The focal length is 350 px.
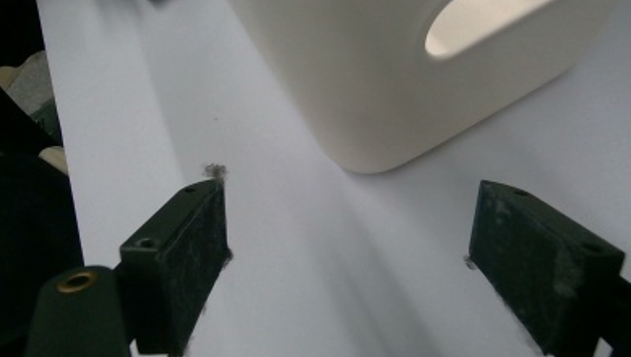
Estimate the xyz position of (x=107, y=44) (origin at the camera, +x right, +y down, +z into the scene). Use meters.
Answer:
(-0.197, -0.127, 0.330)

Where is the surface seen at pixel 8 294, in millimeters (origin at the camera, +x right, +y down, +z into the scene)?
(-254, 96, 291)

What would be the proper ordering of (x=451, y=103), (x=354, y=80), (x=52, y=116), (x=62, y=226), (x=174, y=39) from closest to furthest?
1. (x=354, y=80)
2. (x=451, y=103)
3. (x=174, y=39)
4. (x=62, y=226)
5. (x=52, y=116)

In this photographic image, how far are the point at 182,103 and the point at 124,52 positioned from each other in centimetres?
10.2

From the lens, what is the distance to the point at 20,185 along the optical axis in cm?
35.8

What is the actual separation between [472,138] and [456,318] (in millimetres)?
101

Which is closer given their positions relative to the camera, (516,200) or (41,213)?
(516,200)

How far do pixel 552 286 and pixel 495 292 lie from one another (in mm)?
109

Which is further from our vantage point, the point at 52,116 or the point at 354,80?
the point at 52,116

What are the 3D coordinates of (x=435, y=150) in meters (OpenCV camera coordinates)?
(0.071, -0.017, 0.208)

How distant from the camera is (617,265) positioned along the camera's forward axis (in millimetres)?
65

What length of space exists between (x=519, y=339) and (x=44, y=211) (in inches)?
15.86

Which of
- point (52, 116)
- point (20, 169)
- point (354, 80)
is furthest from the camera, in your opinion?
point (52, 116)

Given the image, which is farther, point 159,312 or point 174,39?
point 174,39

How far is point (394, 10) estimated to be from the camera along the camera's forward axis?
10.9 cm

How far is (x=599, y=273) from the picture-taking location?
66 millimetres

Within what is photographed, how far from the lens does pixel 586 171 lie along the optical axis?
0.602ft

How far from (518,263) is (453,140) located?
13.7 cm

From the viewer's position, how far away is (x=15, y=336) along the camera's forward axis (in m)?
0.281

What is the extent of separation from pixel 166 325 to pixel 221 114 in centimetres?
20.7

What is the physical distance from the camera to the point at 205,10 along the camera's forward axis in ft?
1.037

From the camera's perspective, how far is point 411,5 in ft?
0.359

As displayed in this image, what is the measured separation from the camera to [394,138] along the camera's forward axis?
0.573 feet
